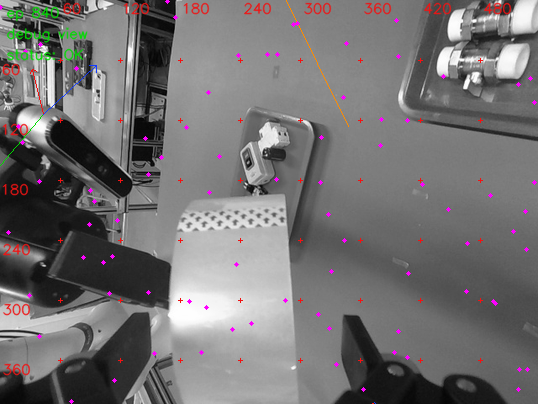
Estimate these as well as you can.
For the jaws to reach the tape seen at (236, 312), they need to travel 0cm to the left, 3cm up and 5cm back.
